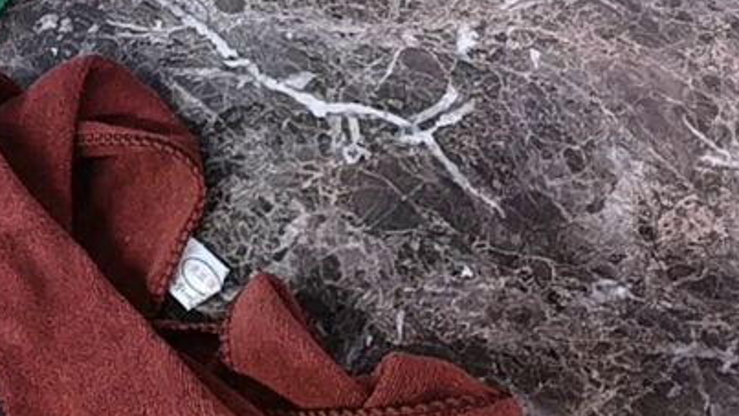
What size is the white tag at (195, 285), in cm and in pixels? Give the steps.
Real span ≈ 2.5 cm
Edges: (185, 308), (210, 253)
Apparent span = √((210 − 185)² + (308 − 253)²) = 60 px
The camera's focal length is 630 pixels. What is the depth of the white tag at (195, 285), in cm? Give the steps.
Depth = focal length × real span ÷ apparent span = 630 × 2.5 ÷ 60 = 26.2 cm
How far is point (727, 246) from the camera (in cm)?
20.3
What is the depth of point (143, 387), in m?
0.20
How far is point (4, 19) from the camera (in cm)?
34.1
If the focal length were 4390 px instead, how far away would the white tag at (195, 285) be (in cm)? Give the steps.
Depth = focal length × real span ÷ apparent span = 4390 × 2.5 ÷ 60 = 182.9 cm
